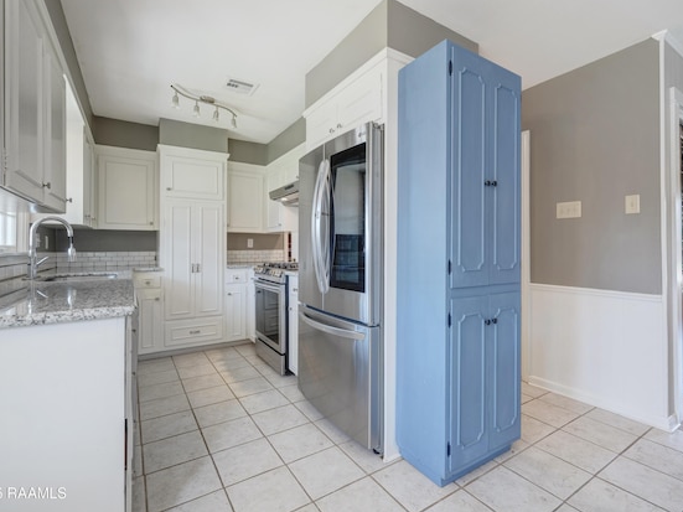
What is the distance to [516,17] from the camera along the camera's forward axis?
6.76 ft

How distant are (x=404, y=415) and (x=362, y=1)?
2.37 m

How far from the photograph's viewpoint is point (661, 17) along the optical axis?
6.46 feet

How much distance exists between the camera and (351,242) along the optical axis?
2034mm

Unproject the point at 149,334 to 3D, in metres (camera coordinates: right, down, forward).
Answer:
(-2.02, 0.82, 3.73)

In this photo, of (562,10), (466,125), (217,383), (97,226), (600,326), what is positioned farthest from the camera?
(97,226)

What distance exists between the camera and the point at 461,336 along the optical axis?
1690mm

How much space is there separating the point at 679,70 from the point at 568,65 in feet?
2.24

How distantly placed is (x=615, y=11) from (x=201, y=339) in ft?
14.7

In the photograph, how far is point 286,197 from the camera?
369cm

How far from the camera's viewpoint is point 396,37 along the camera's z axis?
1948mm

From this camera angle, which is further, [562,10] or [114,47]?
[114,47]

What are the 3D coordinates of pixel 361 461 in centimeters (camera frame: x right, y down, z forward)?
(11, 113, 190)

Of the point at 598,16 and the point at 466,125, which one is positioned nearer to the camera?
the point at 466,125

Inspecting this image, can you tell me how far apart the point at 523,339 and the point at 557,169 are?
4.73ft

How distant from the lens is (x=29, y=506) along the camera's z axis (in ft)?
3.78

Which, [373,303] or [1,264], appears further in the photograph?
[1,264]

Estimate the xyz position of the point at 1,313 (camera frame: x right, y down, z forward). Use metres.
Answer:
(-1.08, 0.18, 1.15)

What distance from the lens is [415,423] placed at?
5.94ft

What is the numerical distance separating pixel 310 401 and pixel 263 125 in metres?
3.08

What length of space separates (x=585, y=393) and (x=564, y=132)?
200cm

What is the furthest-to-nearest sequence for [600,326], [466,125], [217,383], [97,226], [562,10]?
[97,226], [217,383], [600,326], [562,10], [466,125]

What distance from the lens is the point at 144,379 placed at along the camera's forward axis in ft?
10.4
